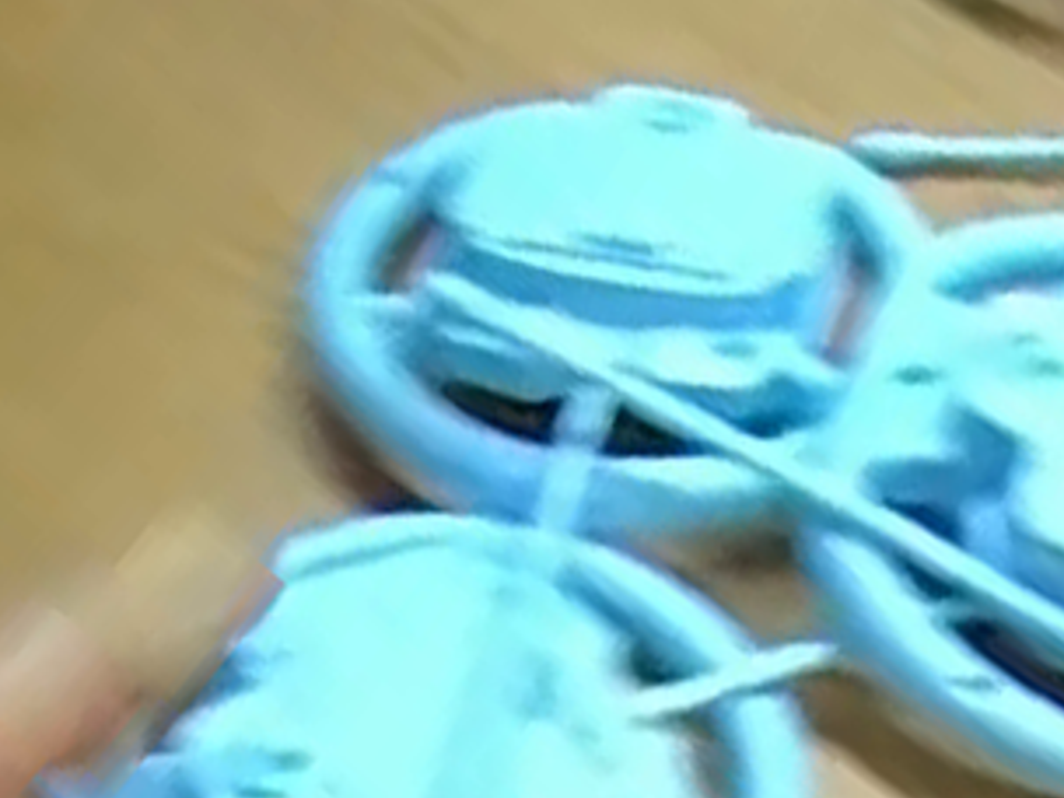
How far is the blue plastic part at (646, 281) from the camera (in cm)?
42.1
